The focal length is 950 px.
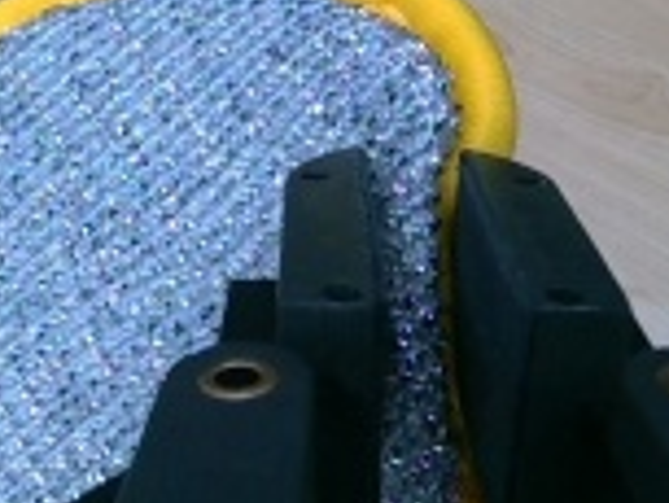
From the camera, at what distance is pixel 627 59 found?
32.7 cm

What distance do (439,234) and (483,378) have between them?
21mm

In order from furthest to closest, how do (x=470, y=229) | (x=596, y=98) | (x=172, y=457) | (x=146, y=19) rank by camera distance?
(x=596, y=98), (x=146, y=19), (x=470, y=229), (x=172, y=457)

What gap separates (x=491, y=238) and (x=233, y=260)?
0.095ft

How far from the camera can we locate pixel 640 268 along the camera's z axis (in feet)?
0.929

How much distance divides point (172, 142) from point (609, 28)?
0.861 ft

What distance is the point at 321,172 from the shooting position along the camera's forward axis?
100 mm

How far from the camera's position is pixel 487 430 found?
0.285 feet

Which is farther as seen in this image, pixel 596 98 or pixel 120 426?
pixel 596 98

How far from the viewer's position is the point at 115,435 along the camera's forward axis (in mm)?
99

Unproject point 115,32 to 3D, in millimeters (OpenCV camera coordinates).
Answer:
(-27, -27, 116)

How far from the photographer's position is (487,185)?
3.86 inches

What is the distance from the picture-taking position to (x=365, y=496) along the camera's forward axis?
8.1cm

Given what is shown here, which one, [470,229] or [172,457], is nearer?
[172,457]

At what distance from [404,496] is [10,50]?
0.072m

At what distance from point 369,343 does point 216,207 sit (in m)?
0.034

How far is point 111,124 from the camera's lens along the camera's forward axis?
111 mm

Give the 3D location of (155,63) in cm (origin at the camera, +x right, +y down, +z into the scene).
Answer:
(-2.2, -2.3, 11.4)

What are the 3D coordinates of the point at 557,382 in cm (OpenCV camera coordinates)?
(1.8, 1.1, 7.8)

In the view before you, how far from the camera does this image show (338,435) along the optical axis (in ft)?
0.260

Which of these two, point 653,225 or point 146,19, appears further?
point 653,225

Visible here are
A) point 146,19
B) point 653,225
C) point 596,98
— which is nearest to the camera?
point 146,19

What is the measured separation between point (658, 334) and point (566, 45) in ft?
0.375
